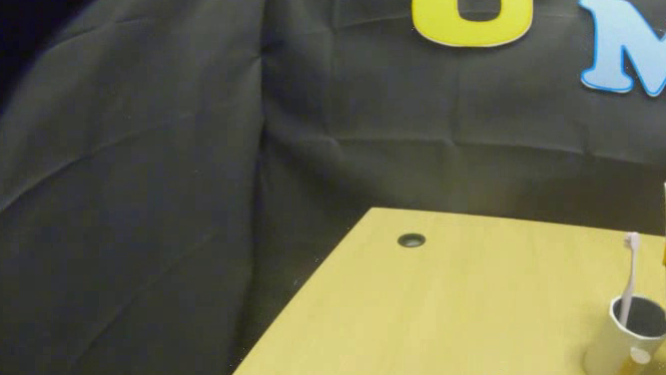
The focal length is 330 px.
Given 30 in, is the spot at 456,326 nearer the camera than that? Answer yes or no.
Yes

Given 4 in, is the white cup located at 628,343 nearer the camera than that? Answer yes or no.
No

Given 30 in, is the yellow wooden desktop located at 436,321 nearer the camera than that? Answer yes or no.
Yes

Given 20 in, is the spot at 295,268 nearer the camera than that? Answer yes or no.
No

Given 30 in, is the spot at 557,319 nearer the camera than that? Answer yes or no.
Yes

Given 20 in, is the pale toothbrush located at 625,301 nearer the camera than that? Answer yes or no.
Yes

